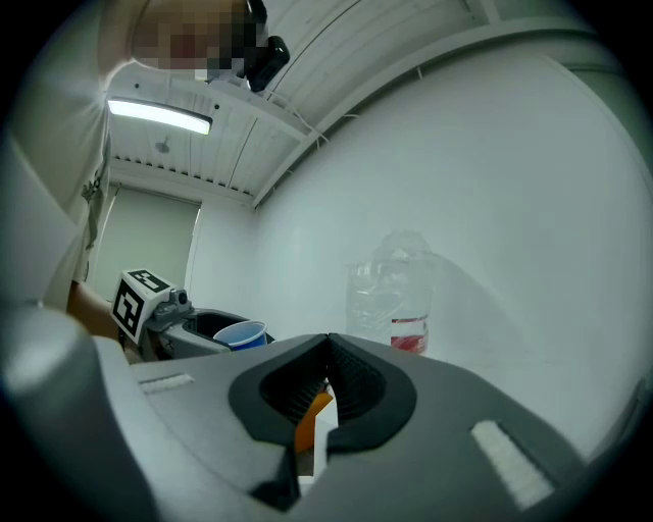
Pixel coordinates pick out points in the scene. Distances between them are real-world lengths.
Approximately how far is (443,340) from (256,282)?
2212 mm

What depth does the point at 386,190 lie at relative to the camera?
77.9 cm

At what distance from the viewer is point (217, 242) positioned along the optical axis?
227.8 cm

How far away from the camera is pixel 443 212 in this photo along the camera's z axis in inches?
21.46

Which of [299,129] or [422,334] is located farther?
[299,129]

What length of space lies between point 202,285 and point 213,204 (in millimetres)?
1426

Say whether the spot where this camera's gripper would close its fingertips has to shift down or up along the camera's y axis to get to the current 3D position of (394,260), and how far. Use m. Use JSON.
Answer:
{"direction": "up", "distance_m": 0.056}

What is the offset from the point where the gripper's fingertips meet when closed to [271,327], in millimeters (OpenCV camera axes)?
(-618, 660, 1427)

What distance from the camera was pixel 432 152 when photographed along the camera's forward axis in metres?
0.589

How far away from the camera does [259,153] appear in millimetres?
1666

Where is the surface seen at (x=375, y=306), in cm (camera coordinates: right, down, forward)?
(11.0, 10.7, 35.3)

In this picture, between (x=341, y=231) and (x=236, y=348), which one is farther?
(x=341, y=231)

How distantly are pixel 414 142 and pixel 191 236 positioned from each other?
322.3cm

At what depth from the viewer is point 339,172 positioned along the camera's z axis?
111.4 cm

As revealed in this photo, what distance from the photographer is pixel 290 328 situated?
1263mm

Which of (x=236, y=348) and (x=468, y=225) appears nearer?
(x=236, y=348)

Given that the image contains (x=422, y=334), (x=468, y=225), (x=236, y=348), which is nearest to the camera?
(x=236, y=348)

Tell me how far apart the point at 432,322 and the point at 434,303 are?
0.076 m

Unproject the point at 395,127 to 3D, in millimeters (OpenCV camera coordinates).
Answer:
(423, -867, 766)

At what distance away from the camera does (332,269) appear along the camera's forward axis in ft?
3.275

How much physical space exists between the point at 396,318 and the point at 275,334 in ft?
4.778

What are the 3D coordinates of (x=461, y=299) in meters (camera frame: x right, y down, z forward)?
(0.478, 0.136, 0.452)

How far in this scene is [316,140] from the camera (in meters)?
1.358

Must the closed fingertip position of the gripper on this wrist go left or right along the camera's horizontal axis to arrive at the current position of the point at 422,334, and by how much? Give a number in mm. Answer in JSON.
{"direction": "right", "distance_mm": 244}

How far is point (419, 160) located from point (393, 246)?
24.60 inches

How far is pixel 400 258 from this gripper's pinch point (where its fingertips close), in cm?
31.7

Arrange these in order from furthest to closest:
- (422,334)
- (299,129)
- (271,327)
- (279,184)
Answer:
1. (279,184)
2. (271,327)
3. (299,129)
4. (422,334)
